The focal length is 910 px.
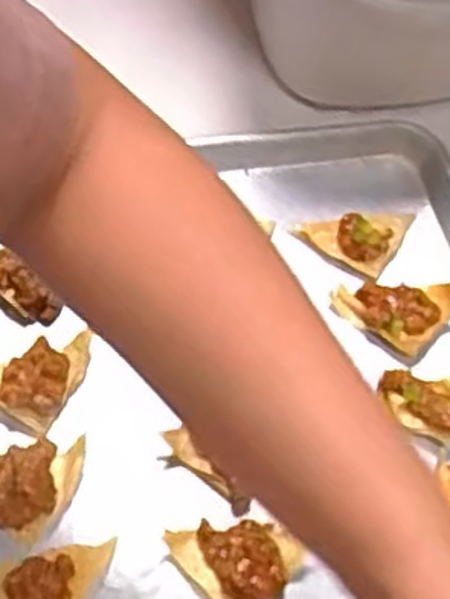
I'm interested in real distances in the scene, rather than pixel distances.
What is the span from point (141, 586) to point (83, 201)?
25.5 cm

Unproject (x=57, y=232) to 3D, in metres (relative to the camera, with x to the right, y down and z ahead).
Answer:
(-0.058, -0.023, 0.311)

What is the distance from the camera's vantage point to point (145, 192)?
1.010 feet

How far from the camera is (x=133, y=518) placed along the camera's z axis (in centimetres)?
50.0

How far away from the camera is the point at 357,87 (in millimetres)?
653

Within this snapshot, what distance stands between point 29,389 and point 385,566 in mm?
275

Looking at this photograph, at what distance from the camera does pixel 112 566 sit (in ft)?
1.608

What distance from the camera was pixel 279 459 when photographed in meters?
0.304

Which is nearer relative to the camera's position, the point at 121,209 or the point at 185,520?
the point at 121,209

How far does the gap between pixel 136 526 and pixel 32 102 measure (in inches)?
10.93

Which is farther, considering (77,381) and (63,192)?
(77,381)

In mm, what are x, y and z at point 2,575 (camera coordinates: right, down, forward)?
(-114, 139, 476)

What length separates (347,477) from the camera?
0.973 feet

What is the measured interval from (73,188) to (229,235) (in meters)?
0.055

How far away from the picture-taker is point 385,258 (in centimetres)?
60.7

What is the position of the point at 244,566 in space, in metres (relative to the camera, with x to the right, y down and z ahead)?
(0.009, 0.134, 0.483)

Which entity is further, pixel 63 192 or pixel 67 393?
pixel 67 393

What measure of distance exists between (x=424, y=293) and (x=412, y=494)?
0.300 metres

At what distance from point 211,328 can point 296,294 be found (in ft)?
0.116

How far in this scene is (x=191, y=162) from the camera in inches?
12.77

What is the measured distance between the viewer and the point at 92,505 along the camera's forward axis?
0.501m
